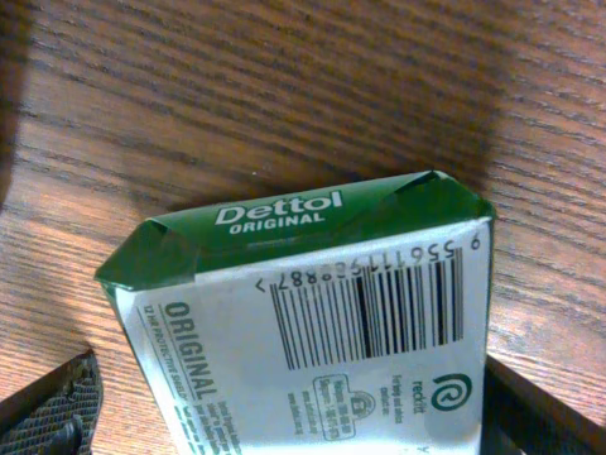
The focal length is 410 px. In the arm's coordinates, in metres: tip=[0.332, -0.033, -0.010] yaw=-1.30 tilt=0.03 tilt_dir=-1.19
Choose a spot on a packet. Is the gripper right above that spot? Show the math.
Packet: pixel (299, 298)
Going straight down, the gripper lands at: (268, 371)
Error right in the picture ≈ 0.004 m
Error up in the picture ≈ 0.039 m
Picture right, in the arm's axes = (cos(yaw), sin(yaw)) = (cos(-1.30), sin(-1.30)) = (0.267, -0.964)
Picture up, in the arm's axes = (-sin(yaw), cos(yaw)) = (0.964, 0.267)
Move = error right × picture right + error up × picture up = 0.004 × (0.267, -0.964) + 0.039 × (0.964, 0.267) = (0.039, 0.007) m
Target = tip + move = (0.332, -0.033) + (0.039, 0.007) = (0.371, -0.026) m
Length of the move = √(0.039² + 0.007²) = 0.040 m
Lined up (within 0.02 m)? 0.040 ≥ 0.02, so no
